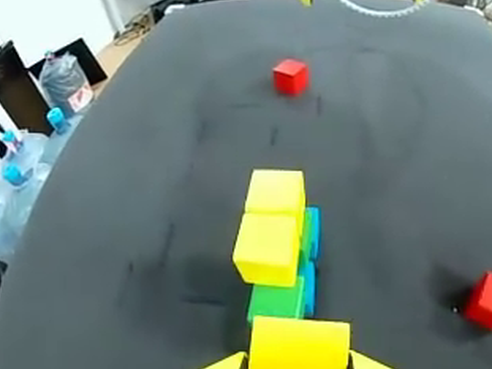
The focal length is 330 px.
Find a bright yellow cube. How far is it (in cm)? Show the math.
Location: (274, 190)
Endpoints: (247, 198), (304, 204)
Size in the image = √((304 − 247)² + (204 − 198)²) = 57 px
Physical size ≈ 3.3 cm
Depth = focal length × physical size ÷ size in the image = 330 × 3.3 ÷ 57 = 19.1 cm
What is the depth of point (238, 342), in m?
0.236
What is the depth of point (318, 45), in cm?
44.2
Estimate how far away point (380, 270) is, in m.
0.259
